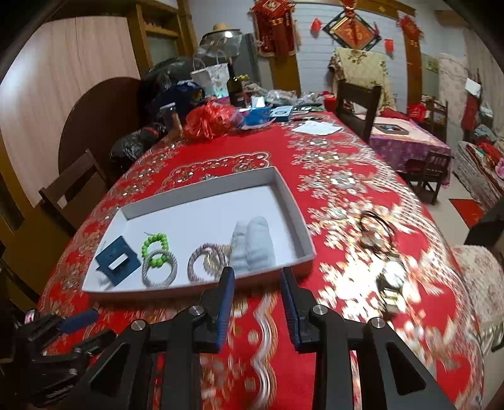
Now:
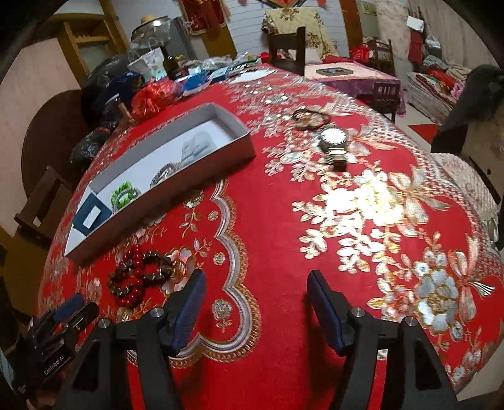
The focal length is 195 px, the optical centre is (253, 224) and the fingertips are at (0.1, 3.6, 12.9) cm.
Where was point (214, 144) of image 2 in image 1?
[272, 256]
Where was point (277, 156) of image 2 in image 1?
[334, 283]
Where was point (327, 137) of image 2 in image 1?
[388, 274]
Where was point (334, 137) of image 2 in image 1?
[394, 276]
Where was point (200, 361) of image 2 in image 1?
out of view
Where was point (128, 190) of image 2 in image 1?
[162, 250]
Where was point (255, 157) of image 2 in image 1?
[311, 274]
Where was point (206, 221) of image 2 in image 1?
[244, 339]
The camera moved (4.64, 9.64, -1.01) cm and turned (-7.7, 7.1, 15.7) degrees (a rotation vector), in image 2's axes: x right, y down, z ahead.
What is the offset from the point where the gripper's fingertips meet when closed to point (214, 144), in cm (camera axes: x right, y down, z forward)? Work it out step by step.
Same point in image 1: (272, 256)
Lens distortion: small
With the camera's turn undone = (272, 256) rotated by (7.7, -7.1, -15.7) degrees = (252, 227)
Parallax in y = 227 - 144 = 83 px
Pixels from centre = 227 - 224 = 3 px
Depth = (focal length × move down - pixels from centre × move ahead) / parallax = (195 × 9.64 - 3 × (-1.01)) / 83 = (1879.8 - (-3.03)) / 83 = 1882.83 / 83 = 22.7 cm
Right of the camera ≈ -4.9 cm
Down from the camera ≈ -10.0 cm
Offset = (right, down, depth) - fingertips = (-4.9, -10.0, 22.7) - (0.1, 3.6, 12.9) = (-5.0, -13.6, 9.8) cm
Would closing now pinch that exact spot? no
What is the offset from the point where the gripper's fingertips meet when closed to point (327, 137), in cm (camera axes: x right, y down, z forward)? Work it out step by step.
Same point in image 1: (388, 274)
Lens distortion: too large to triangulate
Depth by eye ≈ 20.5 cm
Right of the camera ≈ 8.9 cm
Down from the camera ≈ -10.3 cm
Offset = (right, down, depth) - fingertips = (8.9, -10.3, 20.5) - (0.1, 3.6, 12.9) = (8.8, -13.9, 7.6) cm
Would closing now pinch that exact spot? no
